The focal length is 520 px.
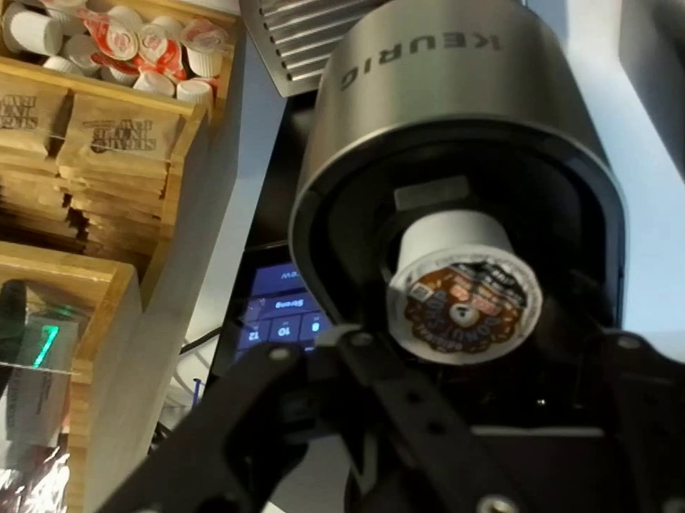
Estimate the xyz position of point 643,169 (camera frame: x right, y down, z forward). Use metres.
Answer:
(0.300, -0.087, 0.508)

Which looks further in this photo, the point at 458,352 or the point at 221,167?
the point at 221,167

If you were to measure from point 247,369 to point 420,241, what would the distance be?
0.069m

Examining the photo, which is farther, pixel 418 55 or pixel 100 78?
pixel 100 78

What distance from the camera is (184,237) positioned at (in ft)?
1.131

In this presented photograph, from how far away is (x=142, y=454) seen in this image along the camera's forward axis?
338mm

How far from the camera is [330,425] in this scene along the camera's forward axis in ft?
0.393

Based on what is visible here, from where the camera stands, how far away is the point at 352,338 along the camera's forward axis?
0.409 ft

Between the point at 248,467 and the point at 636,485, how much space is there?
6.3cm

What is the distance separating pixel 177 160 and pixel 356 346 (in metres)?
0.220

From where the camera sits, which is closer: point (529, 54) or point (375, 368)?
point (375, 368)

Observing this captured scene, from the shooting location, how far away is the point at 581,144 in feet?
0.499

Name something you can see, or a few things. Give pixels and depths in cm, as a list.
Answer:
- white container (465,298): 15.6 cm

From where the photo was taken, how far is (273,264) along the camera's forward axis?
31.6 centimetres

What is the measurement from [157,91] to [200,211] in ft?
0.378

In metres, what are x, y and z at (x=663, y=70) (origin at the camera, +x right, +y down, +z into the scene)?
(0.208, -0.120, 0.330)

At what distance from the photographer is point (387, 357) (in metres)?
0.116

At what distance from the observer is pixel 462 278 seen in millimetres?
152
